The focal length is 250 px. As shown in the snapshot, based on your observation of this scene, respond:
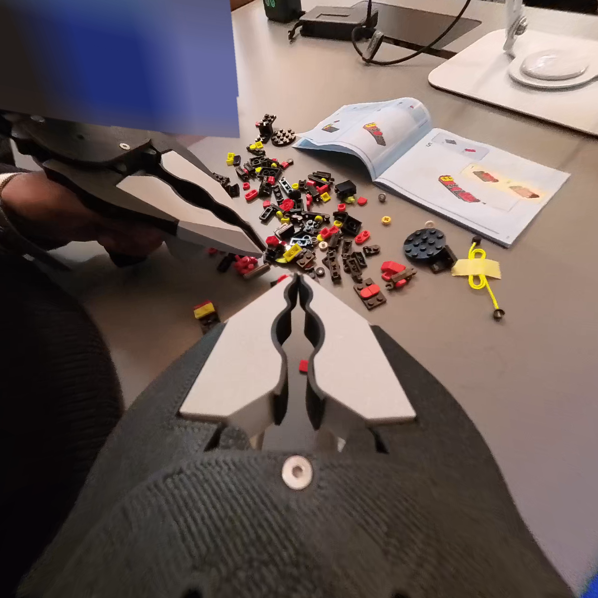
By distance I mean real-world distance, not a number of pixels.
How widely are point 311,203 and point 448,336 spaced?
177 millimetres

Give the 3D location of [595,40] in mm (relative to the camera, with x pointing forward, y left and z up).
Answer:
(309, -365, 319)

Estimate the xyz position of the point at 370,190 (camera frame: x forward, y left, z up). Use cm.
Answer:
(25.7, -7.3, 11.1)

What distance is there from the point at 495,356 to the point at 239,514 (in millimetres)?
188

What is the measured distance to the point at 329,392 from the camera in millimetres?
70

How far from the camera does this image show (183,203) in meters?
0.175

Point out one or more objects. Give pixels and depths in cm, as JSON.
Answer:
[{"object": "small yellow-and-black assembly", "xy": [205, 312], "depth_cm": 21.0}]

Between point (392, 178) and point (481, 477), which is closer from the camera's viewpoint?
point (481, 477)

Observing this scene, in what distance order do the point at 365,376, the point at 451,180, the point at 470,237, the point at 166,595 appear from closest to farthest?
the point at 166,595 → the point at 365,376 → the point at 470,237 → the point at 451,180

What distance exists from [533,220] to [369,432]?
25.4 centimetres

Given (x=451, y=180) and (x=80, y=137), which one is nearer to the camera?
(x=80, y=137)

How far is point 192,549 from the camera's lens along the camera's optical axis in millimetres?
41

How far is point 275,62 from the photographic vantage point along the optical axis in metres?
0.429

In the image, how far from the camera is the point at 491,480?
52 mm

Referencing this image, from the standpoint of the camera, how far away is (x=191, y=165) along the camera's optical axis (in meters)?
0.196

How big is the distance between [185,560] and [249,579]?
0.010m

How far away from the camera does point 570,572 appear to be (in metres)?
0.120

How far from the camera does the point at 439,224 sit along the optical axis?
0.224 m
